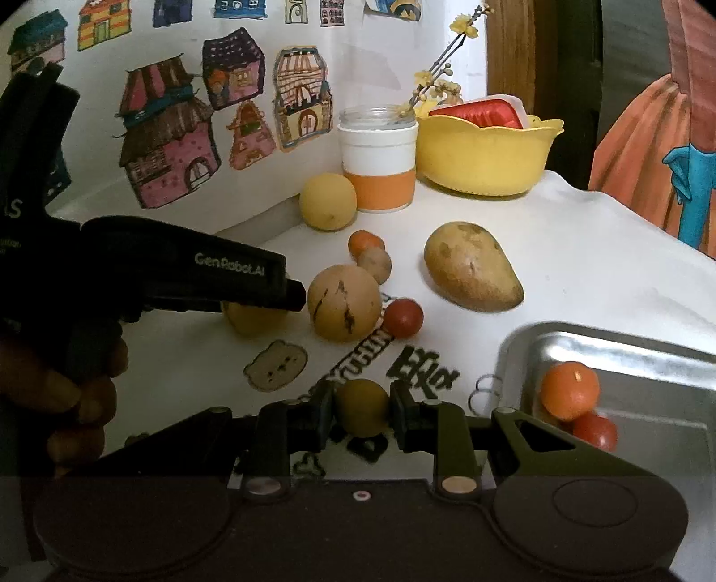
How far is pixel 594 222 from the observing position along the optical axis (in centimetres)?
32.4

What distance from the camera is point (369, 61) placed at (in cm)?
31.5

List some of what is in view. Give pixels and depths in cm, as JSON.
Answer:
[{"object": "jar", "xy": [378, 161], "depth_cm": 30.6}, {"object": "mango", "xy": [472, 267], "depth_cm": 19.7}, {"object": "small yellow fruit", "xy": [363, 406], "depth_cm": 12.5}, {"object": "tomato", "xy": [595, 432], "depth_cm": 12.1}, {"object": "metal tray", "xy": [627, 354], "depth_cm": 16.2}, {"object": "yellow ball-shaped fruit", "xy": [328, 202], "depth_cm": 29.7}]

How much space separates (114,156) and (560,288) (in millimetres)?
353

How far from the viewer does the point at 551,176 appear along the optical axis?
419 millimetres

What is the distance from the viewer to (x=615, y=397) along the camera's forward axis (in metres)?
0.150

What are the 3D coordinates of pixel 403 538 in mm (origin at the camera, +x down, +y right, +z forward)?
(36, 7, 43)

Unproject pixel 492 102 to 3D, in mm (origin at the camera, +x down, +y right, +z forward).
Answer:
(-227, 144, 298)

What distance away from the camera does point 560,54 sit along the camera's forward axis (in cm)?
43.3

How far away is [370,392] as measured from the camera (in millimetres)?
127

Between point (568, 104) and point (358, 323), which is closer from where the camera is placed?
point (358, 323)

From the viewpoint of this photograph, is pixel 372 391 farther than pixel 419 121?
No

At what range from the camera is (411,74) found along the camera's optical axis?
37.8cm

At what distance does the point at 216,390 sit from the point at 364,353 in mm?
92

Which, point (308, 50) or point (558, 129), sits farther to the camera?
point (558, 129)

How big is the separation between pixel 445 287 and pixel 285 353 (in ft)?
0.360

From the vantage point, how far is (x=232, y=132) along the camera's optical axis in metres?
0.229

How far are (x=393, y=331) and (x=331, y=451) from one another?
3.24 inches
